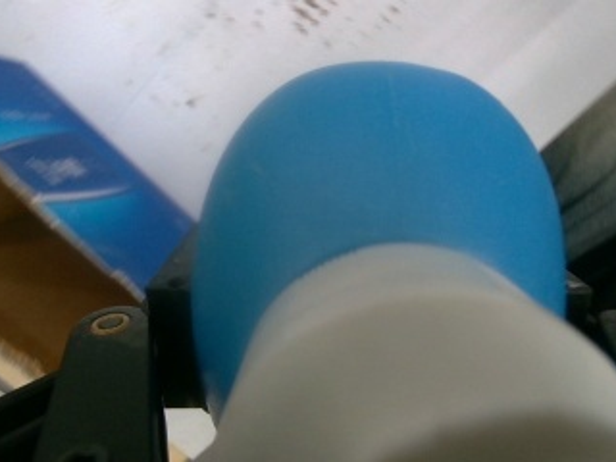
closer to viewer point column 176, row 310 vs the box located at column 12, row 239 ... Point column 176, row 310.
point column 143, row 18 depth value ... 0.358 meters.
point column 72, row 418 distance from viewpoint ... 0.062 meters.
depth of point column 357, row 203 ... 0.079 meters.
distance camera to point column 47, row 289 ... 0.324 meters.
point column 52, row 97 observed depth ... 0.359 meters.
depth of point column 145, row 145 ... 0.386 meters.
